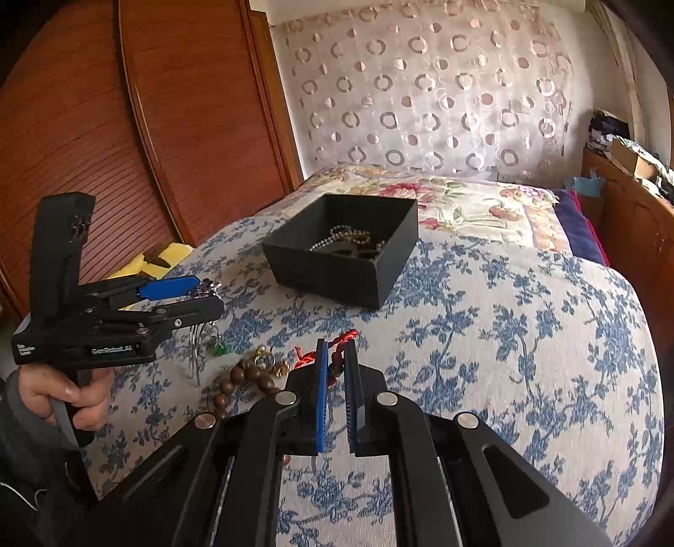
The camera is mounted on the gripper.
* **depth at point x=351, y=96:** 1.67 metres
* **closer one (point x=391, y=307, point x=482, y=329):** Point x=482, y=329
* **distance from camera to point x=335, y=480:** 0.13 metres
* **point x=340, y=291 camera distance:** 0.24 metres
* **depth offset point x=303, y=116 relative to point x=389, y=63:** 0.57 metres
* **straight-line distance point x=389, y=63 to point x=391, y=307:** 2.04 metres
